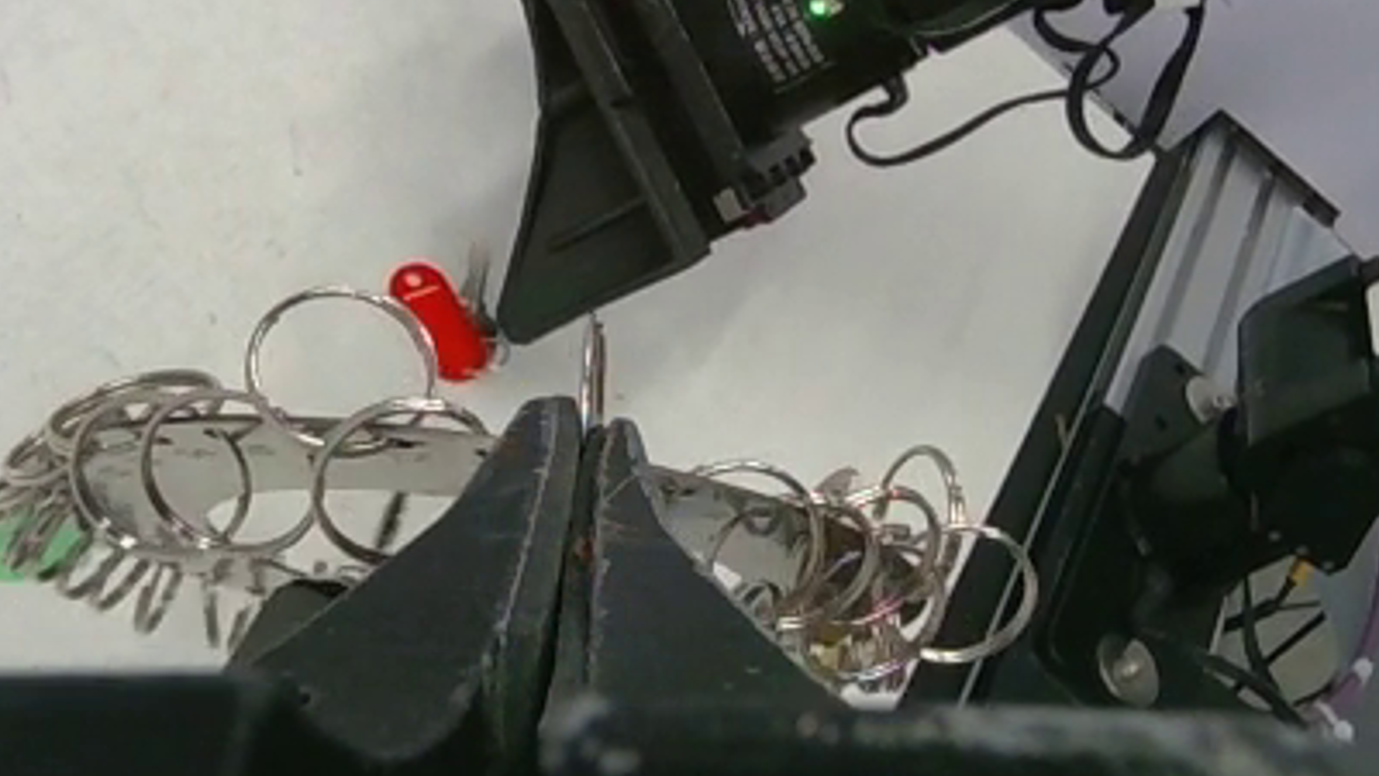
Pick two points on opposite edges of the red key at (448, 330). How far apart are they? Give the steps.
True size ≈ 4.7 cm
Endpoints: (407, 263), (476, 374)
Apparent size = √((476 - 407)² + (374 - 263)²) = 131 px
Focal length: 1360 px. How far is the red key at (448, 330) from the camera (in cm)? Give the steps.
Depth = focal length × true size / apparent size = 1360 × 4.7 / 131 = 48.8 cm
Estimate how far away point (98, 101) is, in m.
0.473
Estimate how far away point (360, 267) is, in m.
0.485
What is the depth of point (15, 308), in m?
0.421
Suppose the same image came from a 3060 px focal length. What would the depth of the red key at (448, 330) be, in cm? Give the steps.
Depth = focal length × true size / apparent size = 3060 × 4.7 / 131 = 109.8 cm
